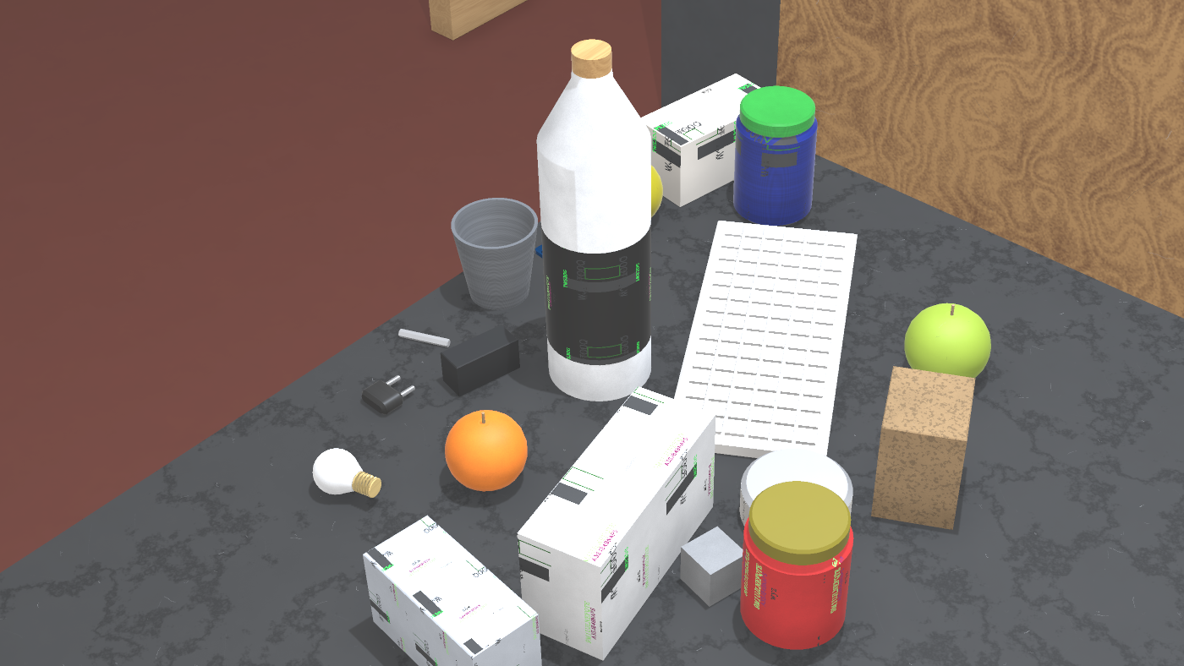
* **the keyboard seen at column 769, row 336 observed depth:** 4.8ft.
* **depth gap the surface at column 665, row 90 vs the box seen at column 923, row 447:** 6.0ft.
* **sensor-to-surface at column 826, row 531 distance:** 3.8ft.
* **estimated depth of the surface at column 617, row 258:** 4.4ft.
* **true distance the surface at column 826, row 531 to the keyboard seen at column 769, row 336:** 1.1ft.
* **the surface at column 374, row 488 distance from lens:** 4.4ft.
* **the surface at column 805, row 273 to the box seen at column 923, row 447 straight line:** 1.0ft.
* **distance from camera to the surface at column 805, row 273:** 5.0ft.
